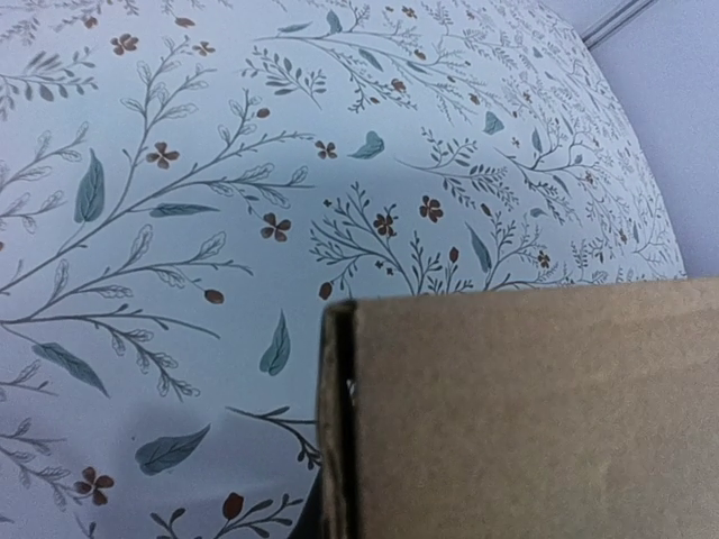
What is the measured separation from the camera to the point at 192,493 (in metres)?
0.119

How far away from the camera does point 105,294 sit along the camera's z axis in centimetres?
12.6

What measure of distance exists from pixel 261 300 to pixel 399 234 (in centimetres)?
8.2

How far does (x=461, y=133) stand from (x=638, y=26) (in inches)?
25.85

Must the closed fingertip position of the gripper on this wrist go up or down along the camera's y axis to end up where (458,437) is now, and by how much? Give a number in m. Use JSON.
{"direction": "up", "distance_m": 0.027}

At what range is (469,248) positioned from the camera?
0.725 ft

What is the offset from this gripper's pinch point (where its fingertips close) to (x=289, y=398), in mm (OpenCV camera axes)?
(-28, 2, 56)

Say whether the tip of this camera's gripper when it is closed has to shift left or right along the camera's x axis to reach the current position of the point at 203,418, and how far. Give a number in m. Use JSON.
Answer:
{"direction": "left", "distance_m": 0.058}

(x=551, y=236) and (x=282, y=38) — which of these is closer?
(x=282, y=38)

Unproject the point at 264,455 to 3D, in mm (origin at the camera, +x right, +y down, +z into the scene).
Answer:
(-36, 76, 136)

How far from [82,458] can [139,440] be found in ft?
0.081

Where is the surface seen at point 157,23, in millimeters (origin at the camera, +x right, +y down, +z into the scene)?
(-114, -139, 170)

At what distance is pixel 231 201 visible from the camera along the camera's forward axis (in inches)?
6.40

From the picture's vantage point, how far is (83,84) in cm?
14.2

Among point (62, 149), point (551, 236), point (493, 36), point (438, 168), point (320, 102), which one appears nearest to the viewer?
point (62, 149)

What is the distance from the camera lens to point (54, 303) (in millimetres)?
115

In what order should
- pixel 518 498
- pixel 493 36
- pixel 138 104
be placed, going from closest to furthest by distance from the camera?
pixel 518 498, pixel 138 104, pixel 493 36

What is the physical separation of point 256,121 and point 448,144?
129 millimetres

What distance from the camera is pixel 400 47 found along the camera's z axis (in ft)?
0.845

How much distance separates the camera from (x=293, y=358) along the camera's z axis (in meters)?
0.155

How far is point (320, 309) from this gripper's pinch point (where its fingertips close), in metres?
0.082

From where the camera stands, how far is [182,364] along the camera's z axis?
0.133 meters

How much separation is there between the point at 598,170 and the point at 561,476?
42.0 cm

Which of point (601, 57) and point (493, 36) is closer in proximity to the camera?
point (493, 36)

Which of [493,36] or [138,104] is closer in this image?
[138,104]

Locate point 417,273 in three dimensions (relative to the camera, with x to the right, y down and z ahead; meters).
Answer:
(0.032, 0.005, 0.197)

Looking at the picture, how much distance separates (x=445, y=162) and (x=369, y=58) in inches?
3.50
